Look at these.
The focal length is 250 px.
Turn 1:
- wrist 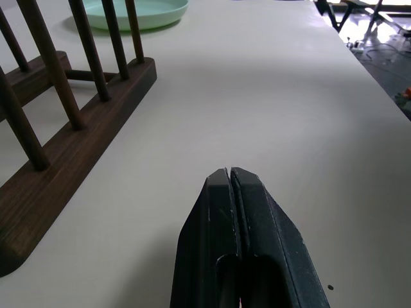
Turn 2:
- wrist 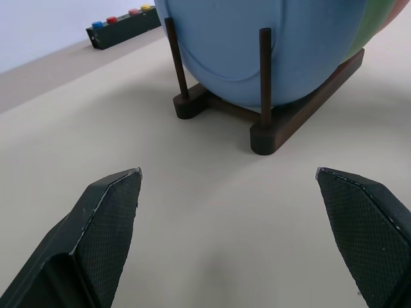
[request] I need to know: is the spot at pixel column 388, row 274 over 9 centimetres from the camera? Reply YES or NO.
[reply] NO.
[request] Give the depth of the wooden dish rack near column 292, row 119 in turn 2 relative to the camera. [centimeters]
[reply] 22.6
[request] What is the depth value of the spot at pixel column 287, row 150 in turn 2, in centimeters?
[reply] 21.9
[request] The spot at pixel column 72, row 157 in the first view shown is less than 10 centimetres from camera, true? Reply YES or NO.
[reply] NO.
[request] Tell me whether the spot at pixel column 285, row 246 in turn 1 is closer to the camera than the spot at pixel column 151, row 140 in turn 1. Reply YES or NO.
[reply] YES.
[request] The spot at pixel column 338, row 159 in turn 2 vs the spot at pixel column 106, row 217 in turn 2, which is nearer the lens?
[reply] spot at pixel column 106, row 217 in turn 2
